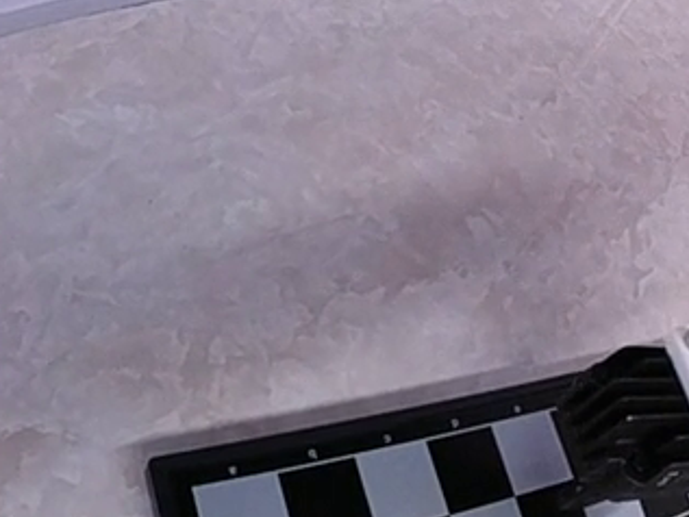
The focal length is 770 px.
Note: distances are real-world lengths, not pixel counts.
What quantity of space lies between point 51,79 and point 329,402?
0.215m

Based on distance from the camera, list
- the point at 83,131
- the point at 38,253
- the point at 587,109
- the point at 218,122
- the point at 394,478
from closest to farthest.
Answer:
the point at 394,478 < the point at 38,253 < the point at 83,131 < the point at 218,122 < the point at 587,109

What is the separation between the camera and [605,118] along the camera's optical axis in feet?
1.572

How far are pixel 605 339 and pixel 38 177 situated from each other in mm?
290

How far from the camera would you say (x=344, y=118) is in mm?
407

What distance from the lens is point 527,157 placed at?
0.433 metres

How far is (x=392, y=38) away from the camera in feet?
1.494

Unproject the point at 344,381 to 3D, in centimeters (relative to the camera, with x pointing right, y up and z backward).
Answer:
(0.0, -5.2, -32.4)

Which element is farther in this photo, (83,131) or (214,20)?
(214,20)

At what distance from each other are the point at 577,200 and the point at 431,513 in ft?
0.711

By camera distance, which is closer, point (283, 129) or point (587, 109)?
point (283, 129)

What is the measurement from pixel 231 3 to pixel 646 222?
0.903 feet

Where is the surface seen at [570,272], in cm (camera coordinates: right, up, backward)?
(12.0, -0.6, -39.7)

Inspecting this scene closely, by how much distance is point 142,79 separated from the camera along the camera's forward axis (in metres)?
0.383

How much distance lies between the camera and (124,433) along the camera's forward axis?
0.933 ft

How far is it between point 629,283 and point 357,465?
20.5 centimetres

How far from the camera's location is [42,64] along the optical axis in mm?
371

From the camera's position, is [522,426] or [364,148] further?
[364,148]

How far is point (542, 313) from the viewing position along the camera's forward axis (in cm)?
37.6

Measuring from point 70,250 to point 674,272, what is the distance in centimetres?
33.0

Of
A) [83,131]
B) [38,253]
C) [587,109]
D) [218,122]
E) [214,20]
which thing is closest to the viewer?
[38,253]

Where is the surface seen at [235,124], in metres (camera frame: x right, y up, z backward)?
(-0.054, 0.068, -0.383)

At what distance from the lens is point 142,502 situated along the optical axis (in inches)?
10.71
